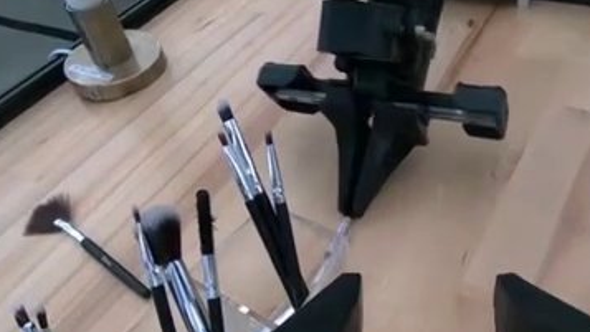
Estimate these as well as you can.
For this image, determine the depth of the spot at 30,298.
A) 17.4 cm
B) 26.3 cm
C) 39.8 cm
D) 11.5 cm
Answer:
C) 39.8 cm
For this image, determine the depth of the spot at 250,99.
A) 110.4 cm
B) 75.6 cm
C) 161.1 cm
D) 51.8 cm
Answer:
D) 51.8 cm
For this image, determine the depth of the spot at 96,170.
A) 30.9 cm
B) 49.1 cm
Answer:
B) 49.1 cm
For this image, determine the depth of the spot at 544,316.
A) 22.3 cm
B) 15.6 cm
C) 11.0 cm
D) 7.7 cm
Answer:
D) 7.7 cm
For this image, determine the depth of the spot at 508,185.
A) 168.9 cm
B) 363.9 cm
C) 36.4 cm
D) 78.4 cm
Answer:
C) 36.4 cm
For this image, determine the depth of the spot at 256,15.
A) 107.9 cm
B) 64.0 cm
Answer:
B) 64.0 cm
